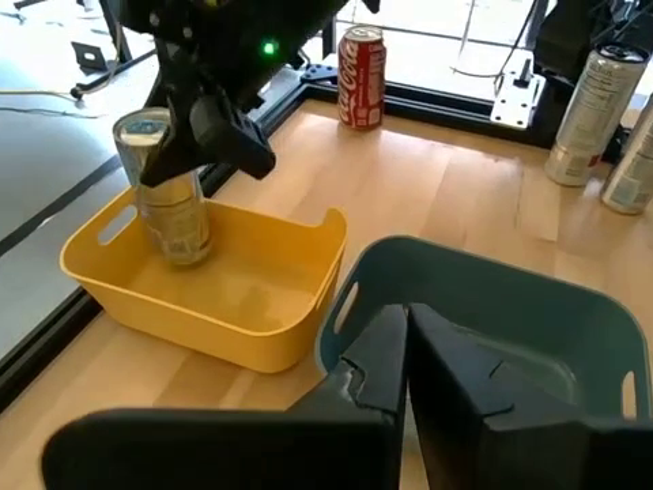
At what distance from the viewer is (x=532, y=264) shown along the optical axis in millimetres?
437

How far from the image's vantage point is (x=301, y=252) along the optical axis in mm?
423

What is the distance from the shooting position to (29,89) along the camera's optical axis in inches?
102.62

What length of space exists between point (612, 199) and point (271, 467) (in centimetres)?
58.8

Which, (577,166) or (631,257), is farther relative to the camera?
(577,166)

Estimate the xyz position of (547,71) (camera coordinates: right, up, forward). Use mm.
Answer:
(285, 223, 550)

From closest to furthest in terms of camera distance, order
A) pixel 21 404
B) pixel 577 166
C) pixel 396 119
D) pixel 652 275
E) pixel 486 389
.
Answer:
pixel 486 389
pixel 21 404
pixel 652 275
pixel 577 166
pixel 396 119

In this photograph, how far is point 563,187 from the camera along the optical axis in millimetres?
531

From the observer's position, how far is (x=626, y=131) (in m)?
0.59

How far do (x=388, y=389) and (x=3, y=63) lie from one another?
3634 mm

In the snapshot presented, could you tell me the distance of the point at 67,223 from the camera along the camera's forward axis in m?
1.78

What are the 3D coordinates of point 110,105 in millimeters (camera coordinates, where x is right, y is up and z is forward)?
(-1178, 764, 2480)

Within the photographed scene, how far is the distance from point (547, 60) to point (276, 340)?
483 mm

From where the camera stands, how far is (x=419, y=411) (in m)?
0.09

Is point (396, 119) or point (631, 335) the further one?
point (396, 119)

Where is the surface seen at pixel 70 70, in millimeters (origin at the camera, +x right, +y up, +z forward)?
(-1574, 1076, 2795)

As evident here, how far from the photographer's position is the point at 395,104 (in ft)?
2.17

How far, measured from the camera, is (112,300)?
340 mm

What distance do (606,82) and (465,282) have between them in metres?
0.29

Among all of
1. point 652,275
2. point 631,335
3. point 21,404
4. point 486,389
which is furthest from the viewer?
point 652,275

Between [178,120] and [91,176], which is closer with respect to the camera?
[178,120]

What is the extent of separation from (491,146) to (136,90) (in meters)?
2.54

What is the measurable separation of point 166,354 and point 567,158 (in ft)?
1.62
